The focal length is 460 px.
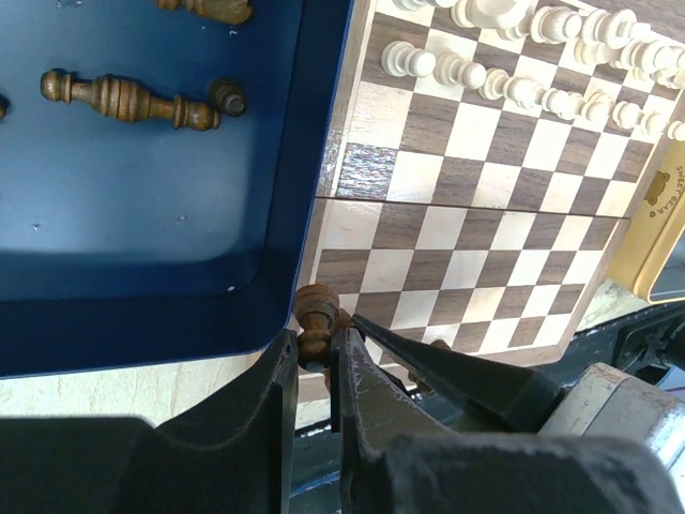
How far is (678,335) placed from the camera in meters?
0.511

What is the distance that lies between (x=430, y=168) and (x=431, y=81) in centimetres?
4.6

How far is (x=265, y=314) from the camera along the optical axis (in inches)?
9.29

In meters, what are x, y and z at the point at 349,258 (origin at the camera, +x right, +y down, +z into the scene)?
(0.004, 0.001, 0.261)

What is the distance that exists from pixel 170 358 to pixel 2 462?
0.593ft

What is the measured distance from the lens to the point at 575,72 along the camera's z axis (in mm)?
267

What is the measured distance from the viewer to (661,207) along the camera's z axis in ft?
1.149

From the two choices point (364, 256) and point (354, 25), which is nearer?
point (354, 25)

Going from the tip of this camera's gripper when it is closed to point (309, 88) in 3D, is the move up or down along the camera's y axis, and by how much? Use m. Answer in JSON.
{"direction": "up", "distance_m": 0.099}

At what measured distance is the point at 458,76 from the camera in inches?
8.51

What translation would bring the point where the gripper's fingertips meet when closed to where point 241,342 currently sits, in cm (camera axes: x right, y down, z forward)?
(-4.3, 1.5, 7.4)

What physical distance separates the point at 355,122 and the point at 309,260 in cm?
7.6

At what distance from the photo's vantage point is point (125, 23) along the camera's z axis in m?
0.187

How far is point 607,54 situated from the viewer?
0.827ft

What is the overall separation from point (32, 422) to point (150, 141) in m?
0.200

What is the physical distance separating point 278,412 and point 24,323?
176 mm

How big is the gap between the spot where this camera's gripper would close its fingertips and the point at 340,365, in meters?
0.039

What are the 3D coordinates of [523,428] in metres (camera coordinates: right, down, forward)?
(0.062, 0.059, 0.155)

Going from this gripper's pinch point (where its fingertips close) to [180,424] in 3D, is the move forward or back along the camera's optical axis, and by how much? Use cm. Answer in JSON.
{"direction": "back", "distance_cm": 7.4}

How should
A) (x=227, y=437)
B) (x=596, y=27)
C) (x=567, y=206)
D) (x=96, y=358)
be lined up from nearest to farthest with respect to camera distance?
(x=227, y=437), (x=96, y=358), (x=596, y=27), (x=567, y=206)

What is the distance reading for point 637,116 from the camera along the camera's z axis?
292mm

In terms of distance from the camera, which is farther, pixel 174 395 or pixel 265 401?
pixel 174 395

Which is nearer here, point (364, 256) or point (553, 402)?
point (553, 402)

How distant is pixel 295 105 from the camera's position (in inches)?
8.45

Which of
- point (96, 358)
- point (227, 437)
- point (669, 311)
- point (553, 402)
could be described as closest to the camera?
point (227, 437)

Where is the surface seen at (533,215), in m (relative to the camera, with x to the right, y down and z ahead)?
(0.129, -0.028, 0.309)

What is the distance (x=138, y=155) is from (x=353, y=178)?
10.3cm
